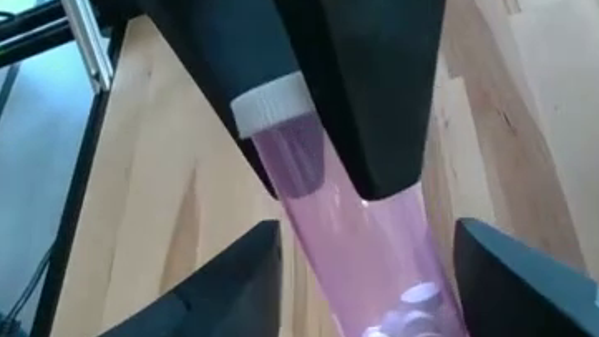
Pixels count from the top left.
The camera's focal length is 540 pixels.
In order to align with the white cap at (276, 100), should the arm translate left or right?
Left.

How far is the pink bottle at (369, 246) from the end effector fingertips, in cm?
0.9 cm.

